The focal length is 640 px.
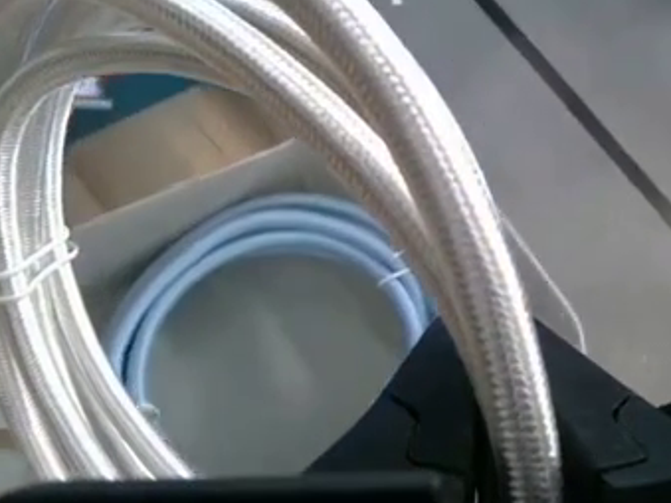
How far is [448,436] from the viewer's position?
0.065 meters

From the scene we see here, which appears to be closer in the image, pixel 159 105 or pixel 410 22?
pixel 159 105

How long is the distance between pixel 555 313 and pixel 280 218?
108 millimetres

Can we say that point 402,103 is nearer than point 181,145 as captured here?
Yes

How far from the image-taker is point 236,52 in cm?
7.9

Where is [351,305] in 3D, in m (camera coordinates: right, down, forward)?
(0.008, 0.023, 0.283)

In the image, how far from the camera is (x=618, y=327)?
1.390 metres

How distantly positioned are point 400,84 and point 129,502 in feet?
0.159

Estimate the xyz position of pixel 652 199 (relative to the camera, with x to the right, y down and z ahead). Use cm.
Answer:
(85.2, -14.1, 161.5)

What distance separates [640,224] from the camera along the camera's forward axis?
155.9 centimetres

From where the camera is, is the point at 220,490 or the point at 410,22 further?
the point at 410,22

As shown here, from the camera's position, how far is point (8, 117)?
120 mm

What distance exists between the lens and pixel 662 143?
5.681 ft

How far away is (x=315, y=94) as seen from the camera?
0.254ft

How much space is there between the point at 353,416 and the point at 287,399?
0.090 ft

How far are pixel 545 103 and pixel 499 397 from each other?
1.741m

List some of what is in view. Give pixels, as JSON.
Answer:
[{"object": "white braided cable coil", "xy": [185, 167]}]

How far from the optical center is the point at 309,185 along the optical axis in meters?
0.264
